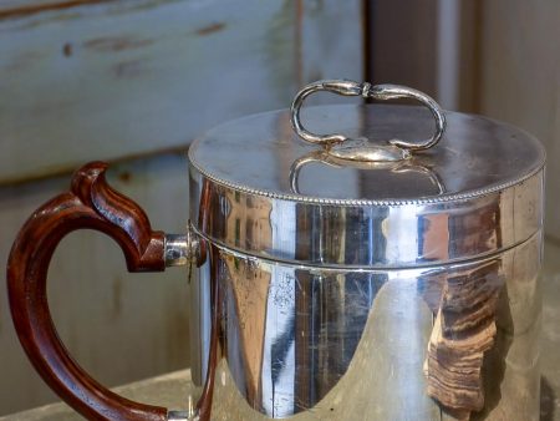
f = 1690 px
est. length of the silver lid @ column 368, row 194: 13.2 cm.
